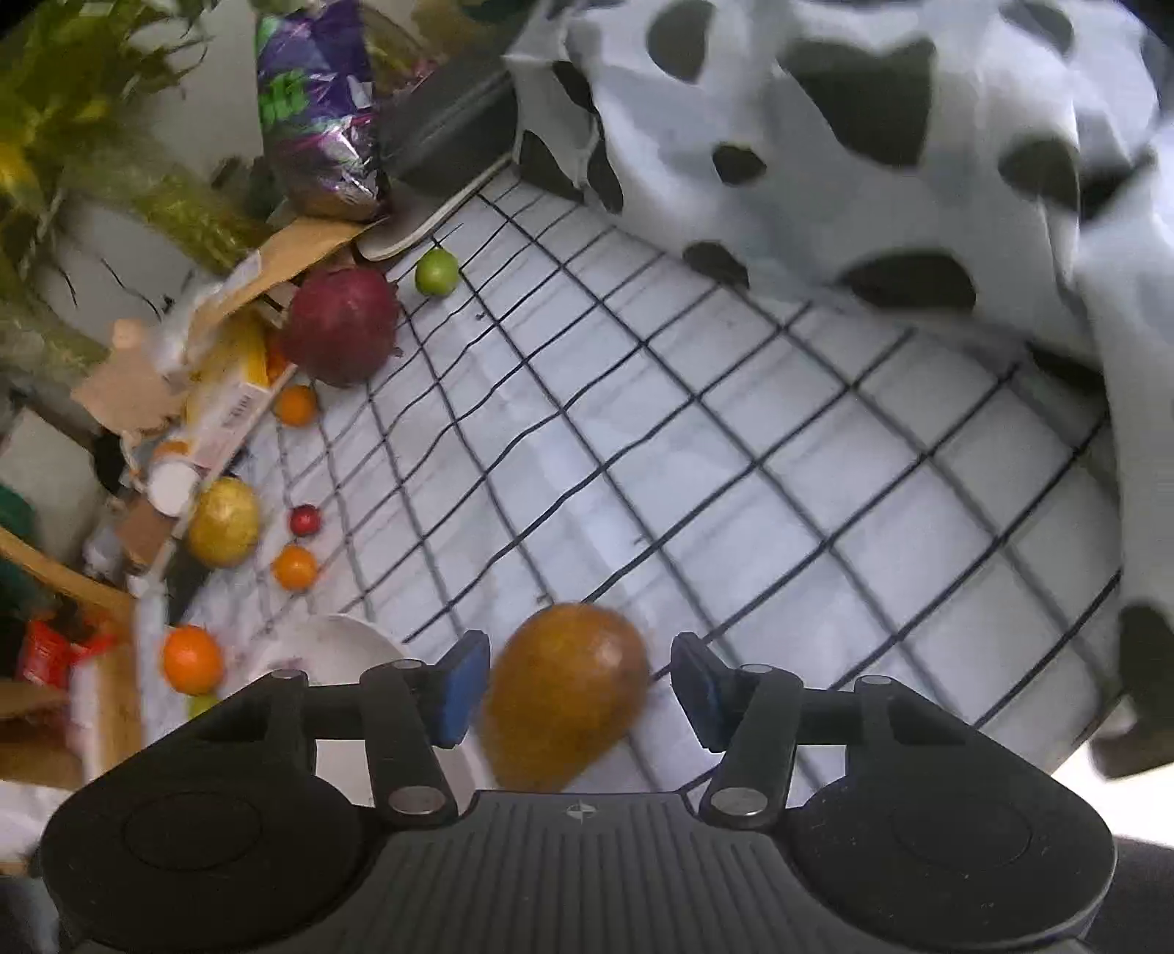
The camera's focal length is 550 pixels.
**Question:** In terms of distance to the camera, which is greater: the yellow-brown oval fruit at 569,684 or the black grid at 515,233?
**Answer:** the black grid

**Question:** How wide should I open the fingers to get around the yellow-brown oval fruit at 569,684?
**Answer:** 4.8 cm

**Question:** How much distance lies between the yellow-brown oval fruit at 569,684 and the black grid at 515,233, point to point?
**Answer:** 26.8 cm

